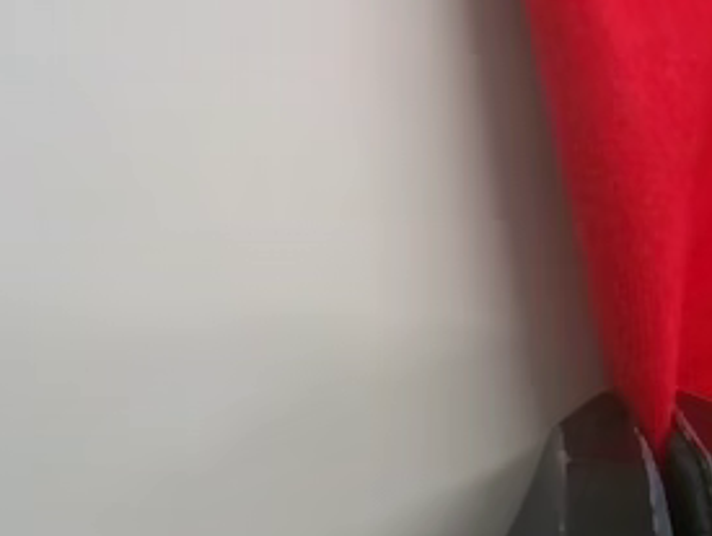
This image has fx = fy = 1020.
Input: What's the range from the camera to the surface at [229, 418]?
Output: 8.5 cm from the camera.
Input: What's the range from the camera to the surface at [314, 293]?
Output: 9.2 cm from the camera.
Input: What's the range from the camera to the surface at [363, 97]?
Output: 10.4 cm from the camera.
